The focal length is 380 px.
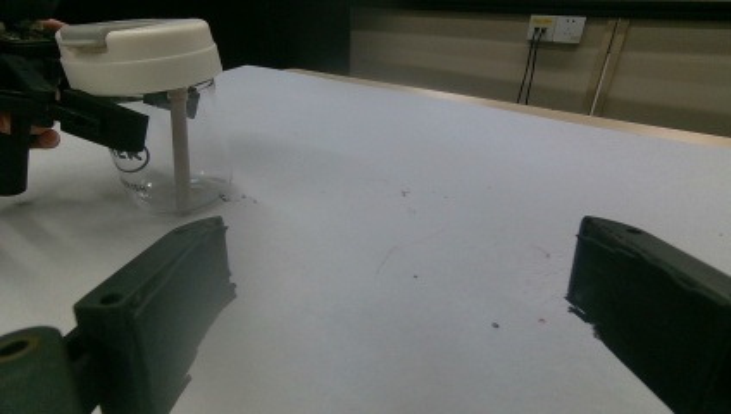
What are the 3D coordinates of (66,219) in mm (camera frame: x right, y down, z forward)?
(-204, 9, 254)

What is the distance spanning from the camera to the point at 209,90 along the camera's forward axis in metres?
0.235

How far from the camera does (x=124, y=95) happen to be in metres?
0.201

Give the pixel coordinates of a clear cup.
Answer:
[176, 163]

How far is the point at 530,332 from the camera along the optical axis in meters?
0.167

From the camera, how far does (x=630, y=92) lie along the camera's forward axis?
1.243m

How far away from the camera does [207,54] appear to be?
0.222m

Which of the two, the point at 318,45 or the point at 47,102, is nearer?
the point at 47,102

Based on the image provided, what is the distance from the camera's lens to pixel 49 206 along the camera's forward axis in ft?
0.889

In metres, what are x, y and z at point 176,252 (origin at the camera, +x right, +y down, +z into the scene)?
(-0.035, 0.009, 0.070)

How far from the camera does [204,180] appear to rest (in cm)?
25.0

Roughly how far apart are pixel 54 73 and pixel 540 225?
0.306 metres

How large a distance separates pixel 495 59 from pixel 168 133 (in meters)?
1.437

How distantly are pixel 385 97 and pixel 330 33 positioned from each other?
110.6 centimetres

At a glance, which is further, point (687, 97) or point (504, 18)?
point (504, 18)

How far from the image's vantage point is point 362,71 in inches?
68.94

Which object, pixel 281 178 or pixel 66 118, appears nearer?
pixel 66 118

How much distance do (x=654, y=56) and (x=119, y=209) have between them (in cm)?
148.7
